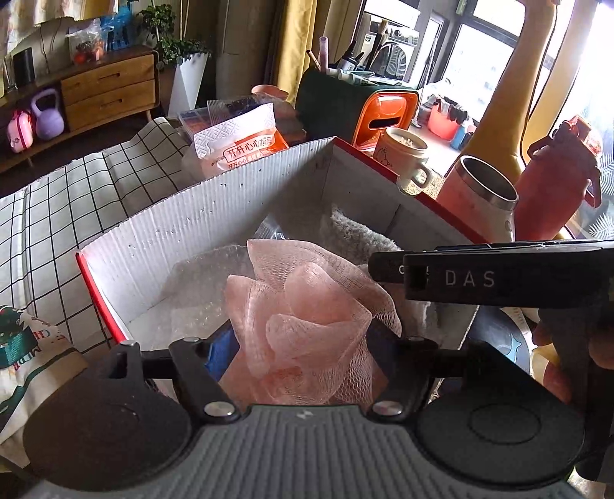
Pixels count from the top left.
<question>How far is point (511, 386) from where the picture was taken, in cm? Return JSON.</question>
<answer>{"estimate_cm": 5.5}</answer>
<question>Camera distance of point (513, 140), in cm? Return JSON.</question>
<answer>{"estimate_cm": 67.6}</answer>
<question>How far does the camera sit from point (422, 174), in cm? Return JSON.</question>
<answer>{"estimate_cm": 39.0}</answer>
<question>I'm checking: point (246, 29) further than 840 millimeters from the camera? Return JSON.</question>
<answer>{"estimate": true}</answer>
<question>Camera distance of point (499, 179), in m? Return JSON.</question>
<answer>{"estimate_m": 0.281}</answer>
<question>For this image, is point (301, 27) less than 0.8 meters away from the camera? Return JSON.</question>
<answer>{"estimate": false}</answer>
